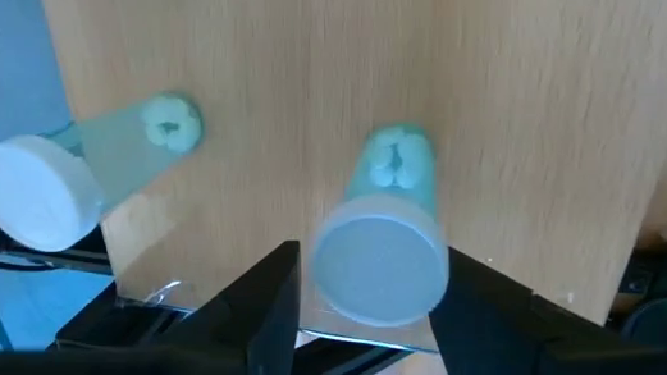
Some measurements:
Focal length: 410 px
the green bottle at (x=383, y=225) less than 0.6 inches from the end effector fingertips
No.

